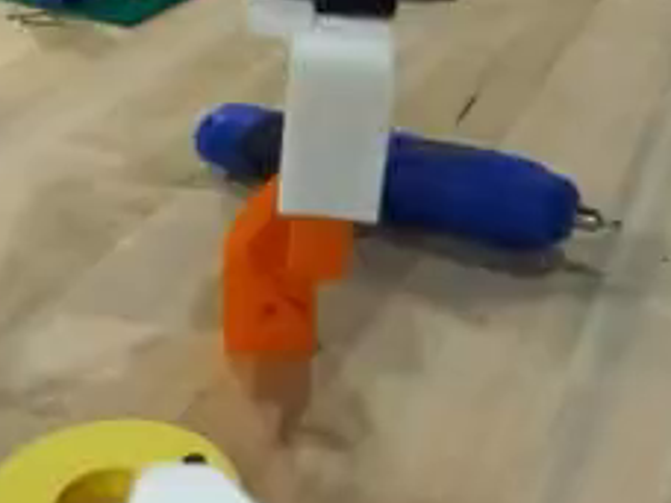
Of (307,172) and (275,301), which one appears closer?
(307,172)

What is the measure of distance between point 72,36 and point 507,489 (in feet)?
1.649

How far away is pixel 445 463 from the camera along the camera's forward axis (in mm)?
411

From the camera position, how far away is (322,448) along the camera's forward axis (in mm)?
417

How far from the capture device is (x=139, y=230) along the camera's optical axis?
55.2cm

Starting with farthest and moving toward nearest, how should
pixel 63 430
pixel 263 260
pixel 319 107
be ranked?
pixel 263 260 > pixel 63 430 > pixel 319 107

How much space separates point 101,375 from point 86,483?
7.7 centimetres

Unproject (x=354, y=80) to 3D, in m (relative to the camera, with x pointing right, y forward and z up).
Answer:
(0.006, 0.320, 0.050)

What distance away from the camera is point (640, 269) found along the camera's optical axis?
1.775ft

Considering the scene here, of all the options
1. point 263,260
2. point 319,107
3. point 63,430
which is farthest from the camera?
point 263,260

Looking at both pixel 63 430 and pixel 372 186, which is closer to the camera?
pixel 372 186

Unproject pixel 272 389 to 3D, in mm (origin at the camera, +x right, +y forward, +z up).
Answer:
(-26, 447, -58)

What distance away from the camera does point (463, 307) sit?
1.651 ft

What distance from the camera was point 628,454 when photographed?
41.9cm

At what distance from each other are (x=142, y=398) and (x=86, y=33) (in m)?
0.408

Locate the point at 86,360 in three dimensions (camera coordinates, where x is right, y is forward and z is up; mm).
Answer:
(-105, 460, -47)

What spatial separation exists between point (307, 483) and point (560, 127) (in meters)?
0.360

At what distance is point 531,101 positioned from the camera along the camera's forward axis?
71.3 centimetres

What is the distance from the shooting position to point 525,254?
54.7cm

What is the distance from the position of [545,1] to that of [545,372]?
1.669 feet

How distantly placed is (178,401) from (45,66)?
356mm

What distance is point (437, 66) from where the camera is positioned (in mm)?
755

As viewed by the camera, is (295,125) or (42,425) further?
(42,425)
